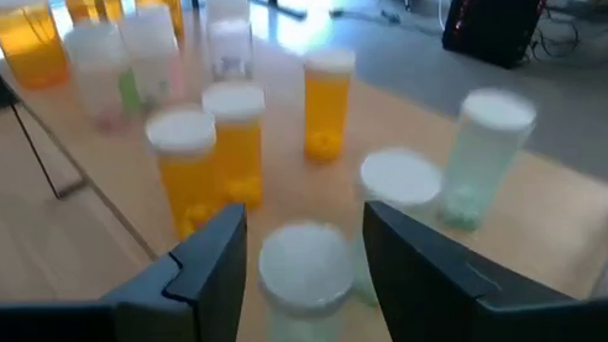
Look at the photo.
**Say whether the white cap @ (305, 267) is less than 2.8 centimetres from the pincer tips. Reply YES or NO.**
YES.

